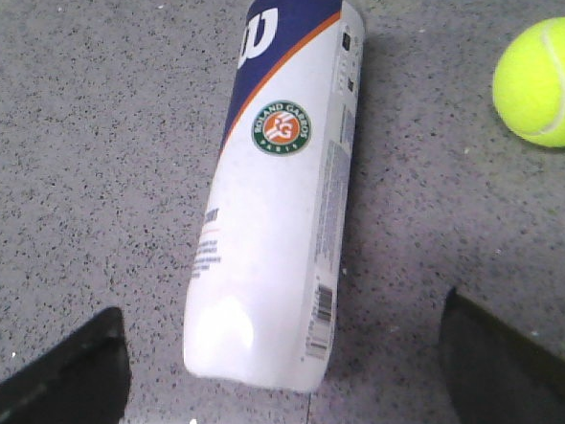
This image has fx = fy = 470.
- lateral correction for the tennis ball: right
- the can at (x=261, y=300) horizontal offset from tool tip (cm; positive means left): 0.8
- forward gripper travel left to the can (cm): 6.9
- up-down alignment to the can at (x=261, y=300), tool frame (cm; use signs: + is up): -3.2
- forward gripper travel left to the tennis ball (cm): 13.3
